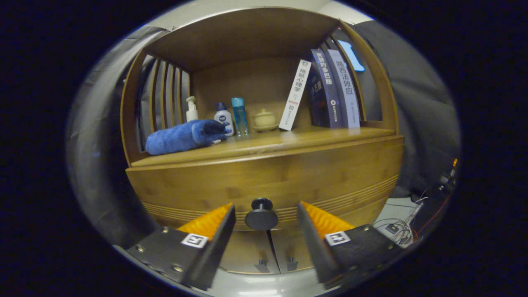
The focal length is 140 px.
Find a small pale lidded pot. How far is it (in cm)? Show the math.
Position in the image: (264, 119)
Opposite edges: (253, 122), (275, 118)
Apparent size = sqrt((275 - 253)^2 + (122 - 118)^2) = 22 px
Real size: about 6.7 cm
Distance from the camera = focal length * real size / apparent size = 140 * 6.7 / 22 = 42.6 cm
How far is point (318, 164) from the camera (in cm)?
16.1
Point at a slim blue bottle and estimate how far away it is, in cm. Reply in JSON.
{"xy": [239, 116], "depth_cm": 41.8}
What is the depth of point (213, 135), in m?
0.280
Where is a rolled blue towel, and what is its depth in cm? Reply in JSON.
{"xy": [183, 136], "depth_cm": 21.7}
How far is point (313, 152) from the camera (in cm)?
15.8
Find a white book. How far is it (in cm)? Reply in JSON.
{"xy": [295, 95], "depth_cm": 31.7}
